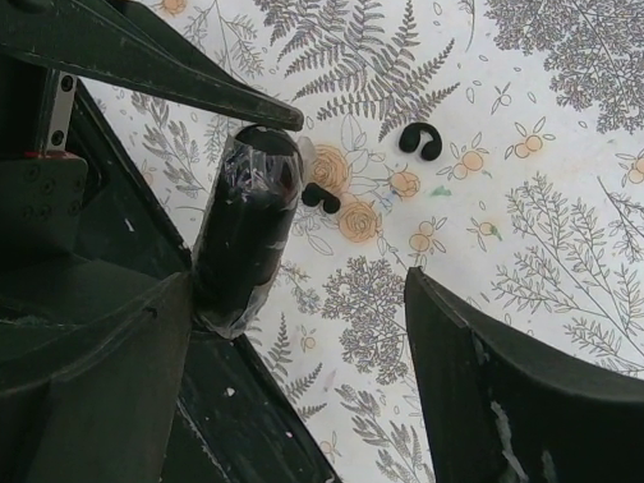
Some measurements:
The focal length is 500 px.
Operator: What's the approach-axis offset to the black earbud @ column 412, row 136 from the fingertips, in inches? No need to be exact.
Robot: 6 inches
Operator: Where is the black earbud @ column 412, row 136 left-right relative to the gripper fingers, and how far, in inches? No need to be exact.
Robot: right: 3 inches
